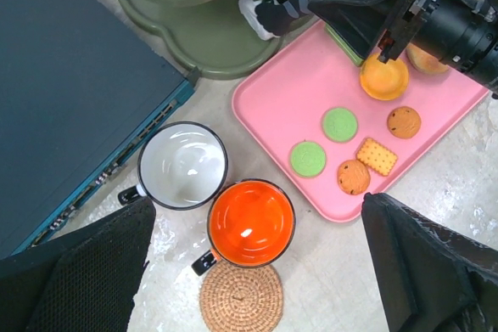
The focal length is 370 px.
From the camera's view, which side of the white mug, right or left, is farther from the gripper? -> left
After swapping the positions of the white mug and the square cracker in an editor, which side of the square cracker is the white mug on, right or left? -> right
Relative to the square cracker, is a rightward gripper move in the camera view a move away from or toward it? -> toward
